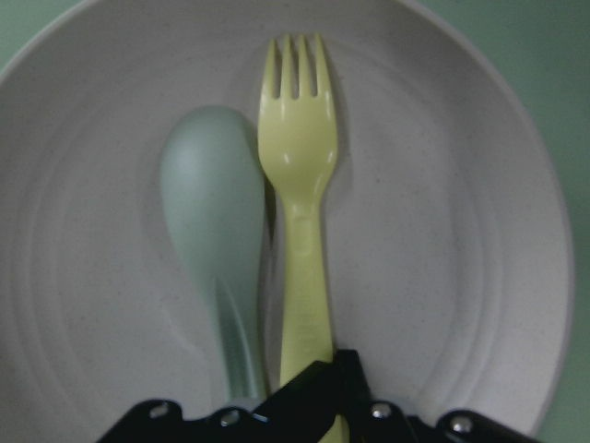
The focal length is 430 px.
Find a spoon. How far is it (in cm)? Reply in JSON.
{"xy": [212, 212], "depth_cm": 14.3}
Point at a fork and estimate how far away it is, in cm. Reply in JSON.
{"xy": [299, 185], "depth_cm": 14.5}
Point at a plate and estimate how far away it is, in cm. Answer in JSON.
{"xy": [442, 231], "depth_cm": 15.6}
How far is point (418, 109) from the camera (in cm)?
15.1
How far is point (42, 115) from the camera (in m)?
0.140
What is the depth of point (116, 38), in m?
0.137
